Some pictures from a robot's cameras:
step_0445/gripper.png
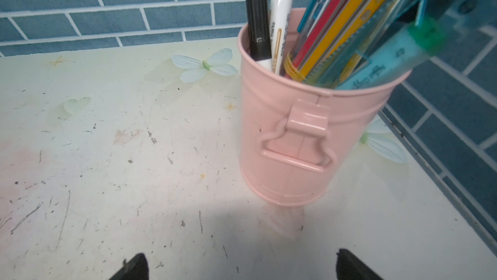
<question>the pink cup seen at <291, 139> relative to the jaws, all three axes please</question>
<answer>31 mm right, 43 mm up, 41 mm forward</answer>
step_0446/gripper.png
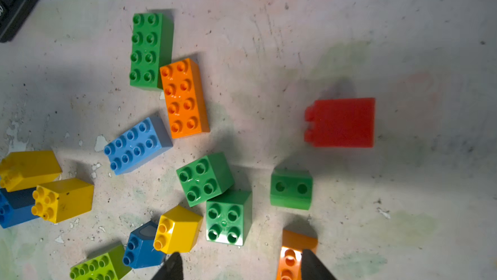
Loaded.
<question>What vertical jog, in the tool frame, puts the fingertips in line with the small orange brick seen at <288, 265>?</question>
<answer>54 mm down</answer>
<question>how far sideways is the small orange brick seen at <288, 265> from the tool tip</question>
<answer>39 mm right</answer>
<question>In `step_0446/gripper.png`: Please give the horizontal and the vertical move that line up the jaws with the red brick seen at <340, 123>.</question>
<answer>72 mm right, 43 mm up</answer>
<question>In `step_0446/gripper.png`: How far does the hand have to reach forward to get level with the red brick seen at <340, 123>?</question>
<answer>~68 mm</answer>
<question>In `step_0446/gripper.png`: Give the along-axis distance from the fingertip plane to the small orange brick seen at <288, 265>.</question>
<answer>~34 mm</answer>
